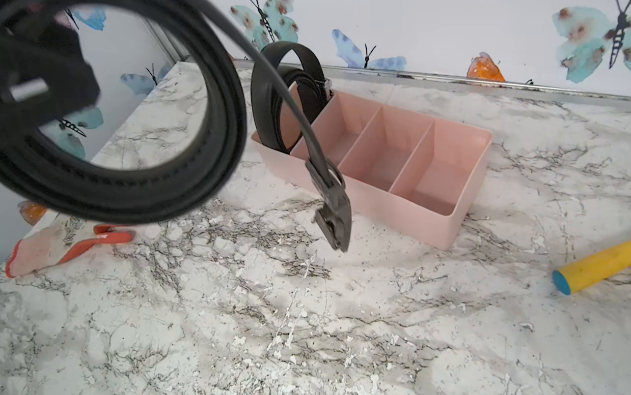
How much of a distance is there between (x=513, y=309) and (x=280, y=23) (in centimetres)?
57.9

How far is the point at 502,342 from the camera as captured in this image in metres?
0.300

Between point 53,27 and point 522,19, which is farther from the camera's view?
point 522,19

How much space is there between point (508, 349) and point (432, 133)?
24.2cm

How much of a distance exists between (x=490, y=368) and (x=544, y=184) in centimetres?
21.8

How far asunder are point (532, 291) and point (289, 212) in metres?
0.306

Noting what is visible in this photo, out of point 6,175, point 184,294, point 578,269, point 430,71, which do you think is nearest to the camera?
point 6,175

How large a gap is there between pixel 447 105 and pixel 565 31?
0.162 meters

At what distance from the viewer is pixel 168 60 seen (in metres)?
0.817

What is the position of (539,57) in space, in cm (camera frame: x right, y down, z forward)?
(31.8, -18.2, 46.3)

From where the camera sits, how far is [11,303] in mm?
521

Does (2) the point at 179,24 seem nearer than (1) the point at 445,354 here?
Yes

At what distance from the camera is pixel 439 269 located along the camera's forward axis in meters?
0.359

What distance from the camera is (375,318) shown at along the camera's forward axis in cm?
34.9

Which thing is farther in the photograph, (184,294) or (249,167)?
(249,167)

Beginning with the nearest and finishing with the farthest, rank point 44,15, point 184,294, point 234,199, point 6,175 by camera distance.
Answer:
point 44,15 → point 6,175 → point 184,294 → point 234,199

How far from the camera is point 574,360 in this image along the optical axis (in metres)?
0.273

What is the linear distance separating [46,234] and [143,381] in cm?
31.3

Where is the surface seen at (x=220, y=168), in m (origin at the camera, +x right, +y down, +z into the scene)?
(-0.041, -0.011, 0.153)

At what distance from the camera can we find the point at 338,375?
0.327 metres

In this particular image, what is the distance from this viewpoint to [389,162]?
464 millimetres

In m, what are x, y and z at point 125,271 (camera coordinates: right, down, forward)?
(-0.272, 0.102, 0.492)

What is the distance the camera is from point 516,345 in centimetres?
29.4
